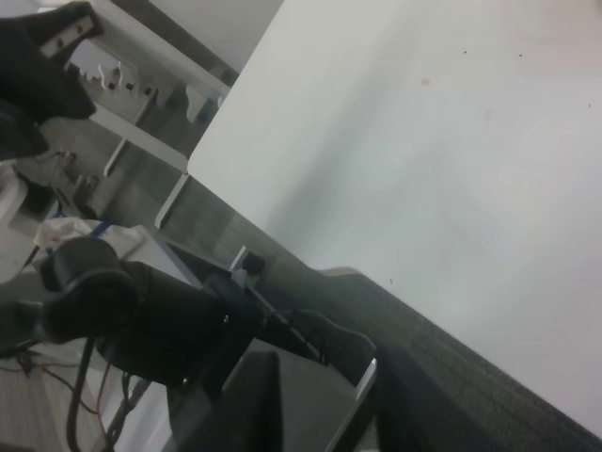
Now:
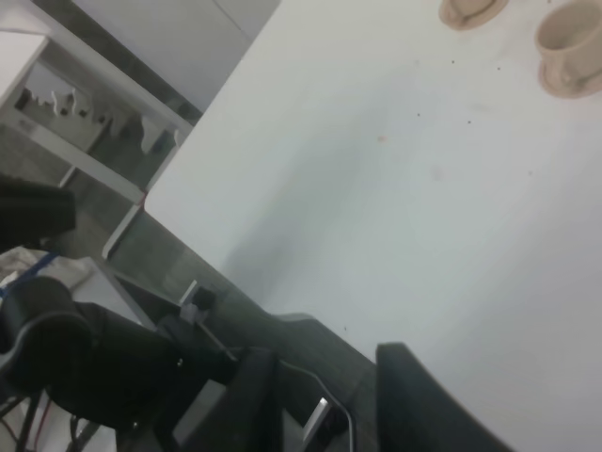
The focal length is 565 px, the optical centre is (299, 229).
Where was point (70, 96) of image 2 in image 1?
[116, 70]
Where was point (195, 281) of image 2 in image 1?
[244, 246]
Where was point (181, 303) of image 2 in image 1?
[231, 269]
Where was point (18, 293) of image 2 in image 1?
[65, 250]
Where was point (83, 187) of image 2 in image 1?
[133, 159]
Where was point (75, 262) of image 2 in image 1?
[128, 230]
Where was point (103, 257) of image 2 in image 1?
[156, 227]
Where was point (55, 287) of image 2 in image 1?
[102, 247]
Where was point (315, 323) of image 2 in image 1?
[361, 278]
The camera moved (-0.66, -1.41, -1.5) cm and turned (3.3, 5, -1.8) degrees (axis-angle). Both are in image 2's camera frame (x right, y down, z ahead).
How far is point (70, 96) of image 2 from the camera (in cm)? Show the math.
Same point in image 1: (116, 70)
Lens distortion: small
Corrected for the turn = (116, 70) rotated by (-3.3, -5, 1.8) degrees = (68, 94)
Disparity in x = 68 - 70 = -2 px, too small to triangulate
Depth by eye ≈ 347.5 cm
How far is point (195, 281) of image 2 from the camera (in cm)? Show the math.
Same point in image 1: (244, 246)
Lens distortion: small
Corrected for the turn = (244, 246) rotated by (-3.3, -5, 1.8) degrees = (192, 277)
Disparity in y = 277 - 281 = -4 px, too small to triangulate
Depth by eye ≈ 198.1 cm
